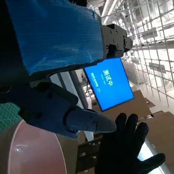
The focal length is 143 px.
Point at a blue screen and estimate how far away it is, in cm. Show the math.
Pixel: (109, 85)
Edges: (92, 90), (126, 76)
Apparent size = √((126 - 92)² + (90 - 76)²) = 37 px
Physical size ≈ 33.1 cm
Depth = focal length · physical size / apparent size = 143 · 33.1 / 37 = 127.9 cm
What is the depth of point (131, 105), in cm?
358.6
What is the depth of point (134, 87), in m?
5.75
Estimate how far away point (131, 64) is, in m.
5.63
